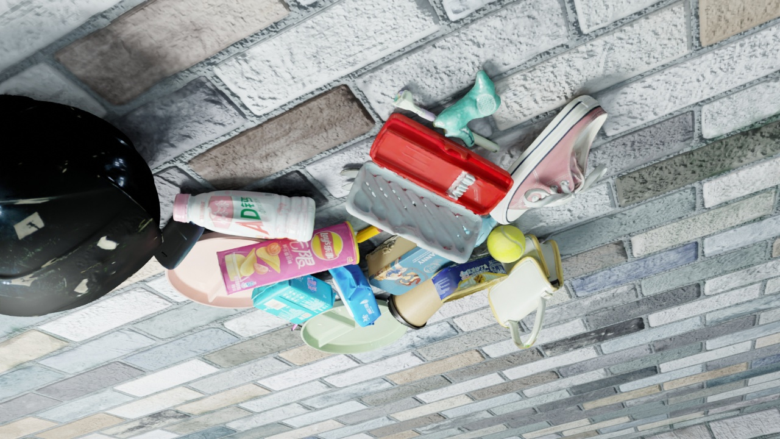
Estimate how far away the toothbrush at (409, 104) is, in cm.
75.4
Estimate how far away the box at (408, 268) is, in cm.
96.1
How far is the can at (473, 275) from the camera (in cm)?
97.8
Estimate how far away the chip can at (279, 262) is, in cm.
87.5
